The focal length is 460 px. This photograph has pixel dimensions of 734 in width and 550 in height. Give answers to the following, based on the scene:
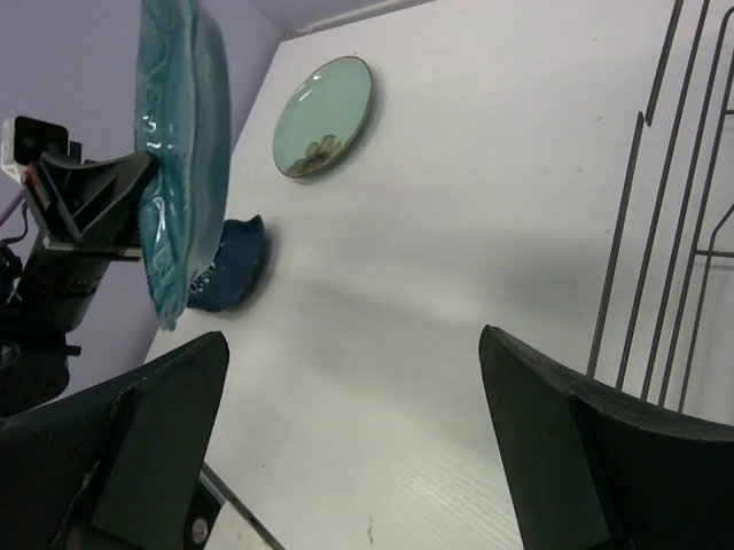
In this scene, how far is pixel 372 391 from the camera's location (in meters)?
0.468

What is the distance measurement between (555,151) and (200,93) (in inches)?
13.82

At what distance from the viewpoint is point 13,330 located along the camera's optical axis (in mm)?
374

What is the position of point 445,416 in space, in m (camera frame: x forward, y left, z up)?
(0.408, -0.069, -0.125)

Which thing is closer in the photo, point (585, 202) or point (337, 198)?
point (585, 202)

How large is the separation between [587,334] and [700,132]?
17.8cm

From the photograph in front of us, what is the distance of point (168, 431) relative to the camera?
0.104m

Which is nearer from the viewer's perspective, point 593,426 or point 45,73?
point 593,426

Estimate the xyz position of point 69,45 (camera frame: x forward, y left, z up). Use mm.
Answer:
(664, 445, 346)

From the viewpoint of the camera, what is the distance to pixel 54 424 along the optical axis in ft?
0.239

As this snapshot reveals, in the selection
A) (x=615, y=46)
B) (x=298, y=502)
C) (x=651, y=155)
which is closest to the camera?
(x=651, y=155)

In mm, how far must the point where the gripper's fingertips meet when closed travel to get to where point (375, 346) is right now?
340

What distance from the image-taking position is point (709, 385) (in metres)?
0.295

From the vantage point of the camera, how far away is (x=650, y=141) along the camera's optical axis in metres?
0.369

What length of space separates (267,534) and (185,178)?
45.7 centimetres

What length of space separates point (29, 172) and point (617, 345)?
47.3 cm

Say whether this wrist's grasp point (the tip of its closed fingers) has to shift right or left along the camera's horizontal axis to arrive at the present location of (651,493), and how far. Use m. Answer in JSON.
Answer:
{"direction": "right", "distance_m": 0.042}

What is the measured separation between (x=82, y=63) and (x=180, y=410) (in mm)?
776

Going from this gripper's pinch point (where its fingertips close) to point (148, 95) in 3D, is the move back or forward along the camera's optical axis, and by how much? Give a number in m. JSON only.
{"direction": "forward", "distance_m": 0.150}

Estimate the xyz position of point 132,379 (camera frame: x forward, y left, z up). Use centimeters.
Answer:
(9.9, 5.2, -2.2)

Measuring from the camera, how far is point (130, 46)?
0.717 meters

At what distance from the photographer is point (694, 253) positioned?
324 millimetres

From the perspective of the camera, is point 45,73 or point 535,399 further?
point 45,73

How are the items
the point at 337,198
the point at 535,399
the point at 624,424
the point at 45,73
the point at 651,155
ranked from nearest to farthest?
1. the point at 624,424
2. the point at 535,399
3. the point at 651,155
4. the point at 337,198
5. the point at 45,73

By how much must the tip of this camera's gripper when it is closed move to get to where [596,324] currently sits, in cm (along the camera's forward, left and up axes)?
(20.2, -18.3, -1.7)

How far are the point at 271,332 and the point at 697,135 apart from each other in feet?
1.632

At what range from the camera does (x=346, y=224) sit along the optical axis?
0.575 meters
